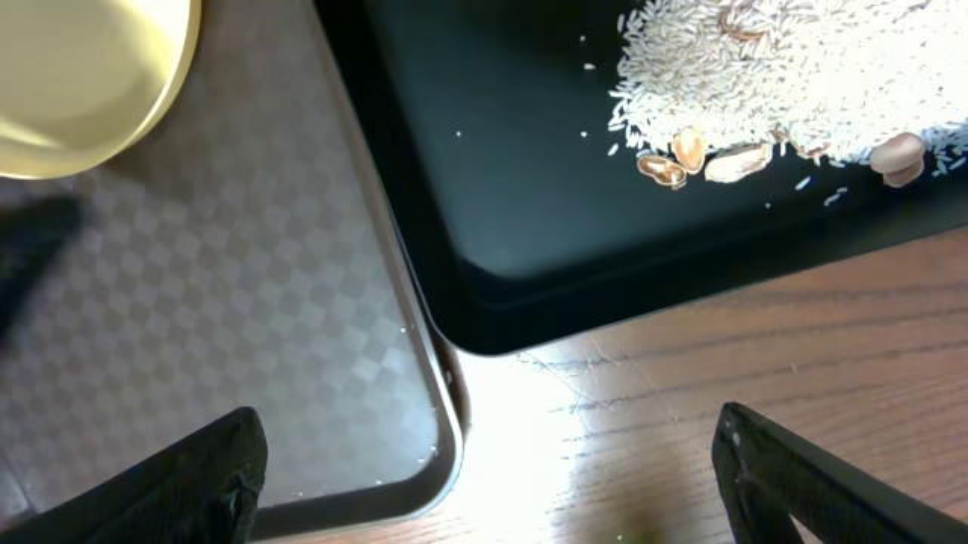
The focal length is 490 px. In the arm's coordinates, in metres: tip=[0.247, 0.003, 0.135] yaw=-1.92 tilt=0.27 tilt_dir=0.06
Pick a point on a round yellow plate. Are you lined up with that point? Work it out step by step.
Round yellow plate: pixel (96, 53)
Going straight down, the gripper lands at: (515, 289)
Gap right in the picture ≈ -0.204 m
Gap up in the picture ≈ 0.113 m
Picture right, in the arm's axes = (cos(yaw), sin(yaw)) = (cos(-1.92), sin(-1.92)) = (-0.342, -0.940)
Picture up, in the arm's axes = (-sin(yaw), cos(yaw)) = (0.940, -0.342)
Move = gap right × picture right + gap up × picture up = -0.204 × (-0.342, -0.940) + 0.113 × (0.940, -0.342) = (0.176, 0.153) m
New position = tip + move = (0.247, 0.003) + (0.176, 0.153) = (0.423, 0.156) m
Length of the move = √(0.176² + 0.153²) = 0.233 m
Lined up (within 0.02 m)? 0.233 ≥ 0.02, so no
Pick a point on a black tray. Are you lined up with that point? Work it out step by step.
Black tray: pixel (560, 248)
Going straight down, the gripper lands at: (515, 289)
Gap right in the picture ≈ 0.021 m
Gap up in the picture ≈ 0.021 m
Picture right, in the arm's axes = (cos(yaw), sin(yaw)) = (cos(-1.92), sin(-1.92)) = (-0.342, -0.940)
Picture up, in the arm's axes = (-sin(yaw), cos(yaw)) = (0.940, -0.342)
Move = gap right × picture right + gap up × picture up = 0.021 × (-0.342, -0.940) + 0.021 × (0.940, -0.342) = (0.013, -0.027) m
New position = tip + move = (0.247, 0.003) + (0.013, -0.027) = (0.260, -0.024) m
Length of the move = √(0.013² + (-0.027)²) = 0.030 m
Lined up (within 0.02 m)? 0.030 ≥ 0.02, so no
